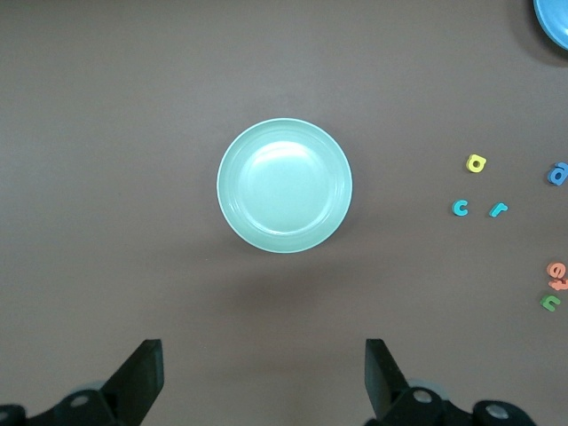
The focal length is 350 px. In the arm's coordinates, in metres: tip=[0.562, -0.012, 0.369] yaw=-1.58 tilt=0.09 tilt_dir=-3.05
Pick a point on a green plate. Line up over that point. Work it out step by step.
Green plate: at (285, 184)
Spot straight below the gripper: (277, 215)
Gap right in the picture ≈ 0.012 m
Gap up in the picture ≈ 0.046 m
Picture right, in the arm's axes = (cos(yaw), sin(yaw)) = (cos(-1.58), sin(-1.58)) = (-0.009, -1.000)
Picture up, in the arm's axes = (-sin(yaw), cos(yaw)) = (1.000, -0.009)
Move = gap right · picture right + gap up · picture up = 0.012 · (-0.009, -1.000) + 0.046 · (1.000, -0.009) = (0.046, -0.012) m
Goal = tip + move = (0.562, -0.012) + (0.046, -0.012) = (0.608, -0.024) m
Length of the move = √(0.046² + (-0.012)²) = 0.048 m
Already lined up (within 0.02 m)? 0.048 ≥ 0.02, so no
